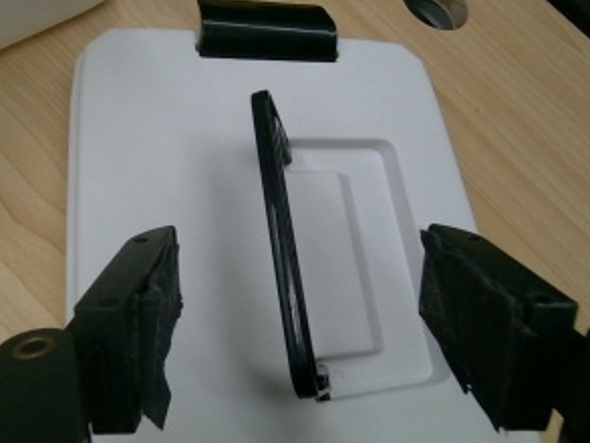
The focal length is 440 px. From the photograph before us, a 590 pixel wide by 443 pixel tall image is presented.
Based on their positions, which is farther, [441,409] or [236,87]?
[236,87]

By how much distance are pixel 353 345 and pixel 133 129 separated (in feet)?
0.412

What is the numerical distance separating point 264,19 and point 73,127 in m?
0.102

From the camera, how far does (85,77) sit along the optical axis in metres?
0.182

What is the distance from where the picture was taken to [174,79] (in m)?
0.193

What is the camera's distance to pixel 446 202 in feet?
0.681

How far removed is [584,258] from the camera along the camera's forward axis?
25.3 cm

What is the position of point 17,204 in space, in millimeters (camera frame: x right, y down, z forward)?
(-119, -7, 179)

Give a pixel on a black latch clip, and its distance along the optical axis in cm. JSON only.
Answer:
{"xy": [266, 29], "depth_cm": 20.8}

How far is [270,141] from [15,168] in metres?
0.121

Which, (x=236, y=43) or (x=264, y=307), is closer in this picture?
(x=264, y=307)

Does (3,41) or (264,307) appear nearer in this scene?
(264,307)

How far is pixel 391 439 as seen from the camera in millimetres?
161

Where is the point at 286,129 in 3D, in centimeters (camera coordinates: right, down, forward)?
(-0.4, -4.1, 19.9)

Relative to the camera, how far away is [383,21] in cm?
27.8

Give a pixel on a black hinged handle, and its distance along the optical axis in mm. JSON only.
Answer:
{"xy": [286, 248], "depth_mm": 133}

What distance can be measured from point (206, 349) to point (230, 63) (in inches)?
5.11

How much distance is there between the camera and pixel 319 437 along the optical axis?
0.154m

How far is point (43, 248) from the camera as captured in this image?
176 mm
